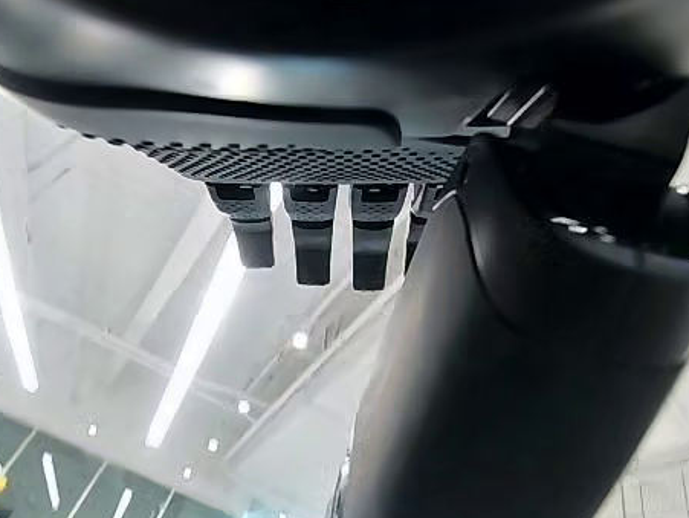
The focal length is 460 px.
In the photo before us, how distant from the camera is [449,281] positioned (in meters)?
0.064

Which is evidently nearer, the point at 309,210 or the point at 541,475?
the point at 541,475

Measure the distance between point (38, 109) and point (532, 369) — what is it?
7.6 cm

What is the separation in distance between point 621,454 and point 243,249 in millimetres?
136

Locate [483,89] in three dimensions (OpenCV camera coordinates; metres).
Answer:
(0.017, -0.021, 0.057)

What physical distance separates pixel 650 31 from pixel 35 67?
0.235ft

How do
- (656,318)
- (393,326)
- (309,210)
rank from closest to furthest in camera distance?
(656,318), (393,326), (309,210)

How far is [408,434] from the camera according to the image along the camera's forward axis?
0.075 m

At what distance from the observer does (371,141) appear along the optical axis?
6.9 centimetres

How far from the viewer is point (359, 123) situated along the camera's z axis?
64 millimetres

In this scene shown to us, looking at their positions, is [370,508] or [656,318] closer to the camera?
[656,318]

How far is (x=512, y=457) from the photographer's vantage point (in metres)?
0.066

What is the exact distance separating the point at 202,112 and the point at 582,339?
5.7 centimetres

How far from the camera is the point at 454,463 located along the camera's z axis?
70 mm

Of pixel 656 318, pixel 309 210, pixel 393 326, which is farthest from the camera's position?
pixel 309 210

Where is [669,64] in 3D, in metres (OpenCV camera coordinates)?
(0.036, -0.021, 0.051)

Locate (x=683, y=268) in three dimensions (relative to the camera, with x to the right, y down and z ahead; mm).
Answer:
(37, 1, 51)

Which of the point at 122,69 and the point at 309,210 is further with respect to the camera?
the point at 309,210

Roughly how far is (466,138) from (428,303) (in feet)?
0.081

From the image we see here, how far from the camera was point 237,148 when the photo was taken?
7.8 centimetres

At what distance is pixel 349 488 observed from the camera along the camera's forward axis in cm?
9.2

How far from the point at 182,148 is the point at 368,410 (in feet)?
0.191

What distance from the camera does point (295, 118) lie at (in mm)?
65
